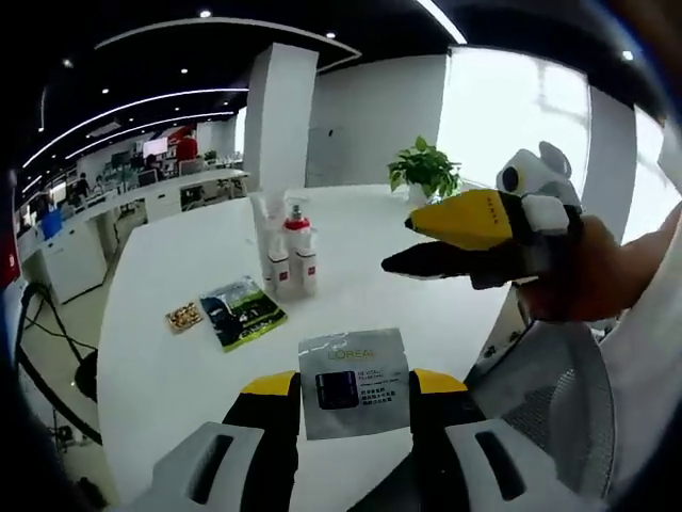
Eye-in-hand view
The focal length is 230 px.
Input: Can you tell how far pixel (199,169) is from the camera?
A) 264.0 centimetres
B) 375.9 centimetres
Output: A
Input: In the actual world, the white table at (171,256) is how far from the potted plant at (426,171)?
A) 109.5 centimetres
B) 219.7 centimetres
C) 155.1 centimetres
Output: A
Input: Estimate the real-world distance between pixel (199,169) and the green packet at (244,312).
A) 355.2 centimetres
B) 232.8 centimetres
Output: A
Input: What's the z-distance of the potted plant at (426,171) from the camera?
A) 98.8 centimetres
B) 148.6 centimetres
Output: A
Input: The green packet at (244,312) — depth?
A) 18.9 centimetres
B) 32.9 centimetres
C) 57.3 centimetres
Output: B
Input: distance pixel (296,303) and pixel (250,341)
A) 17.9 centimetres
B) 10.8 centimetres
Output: B
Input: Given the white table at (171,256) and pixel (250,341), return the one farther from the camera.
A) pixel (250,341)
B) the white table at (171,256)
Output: B
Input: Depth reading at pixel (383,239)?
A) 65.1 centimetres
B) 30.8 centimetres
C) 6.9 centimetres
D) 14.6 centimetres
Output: A
